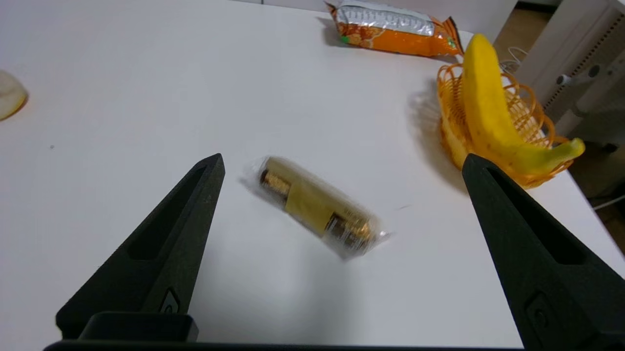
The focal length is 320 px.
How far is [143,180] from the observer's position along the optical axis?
11.39 inches

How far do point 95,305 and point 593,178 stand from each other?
6.215 feet

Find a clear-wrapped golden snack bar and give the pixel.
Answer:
(317, 207)

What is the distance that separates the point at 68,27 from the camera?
425mm

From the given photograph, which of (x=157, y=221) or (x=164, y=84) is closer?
(x=157, y=221)

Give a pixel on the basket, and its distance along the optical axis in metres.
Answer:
[532,112], 0.358 metres

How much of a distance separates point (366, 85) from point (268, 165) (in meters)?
0.222

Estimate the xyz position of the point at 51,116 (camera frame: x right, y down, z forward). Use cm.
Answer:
(-27.2, -6.3, 32.4)

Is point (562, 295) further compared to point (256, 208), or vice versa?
point (256, 208)

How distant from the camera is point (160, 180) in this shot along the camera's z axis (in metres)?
0.292

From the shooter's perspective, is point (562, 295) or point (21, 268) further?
point (21, 268)

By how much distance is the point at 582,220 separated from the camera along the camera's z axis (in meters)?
0.325

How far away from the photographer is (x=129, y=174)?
290 millimetres

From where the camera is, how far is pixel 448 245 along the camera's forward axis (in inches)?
11.02

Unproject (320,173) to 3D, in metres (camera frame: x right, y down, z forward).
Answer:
(0.005, -0.004, 0.318)

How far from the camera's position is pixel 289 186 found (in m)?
0.261

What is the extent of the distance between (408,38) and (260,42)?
0.216 m

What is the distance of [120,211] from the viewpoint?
0.266m

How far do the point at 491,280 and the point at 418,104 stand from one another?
9.23 inches
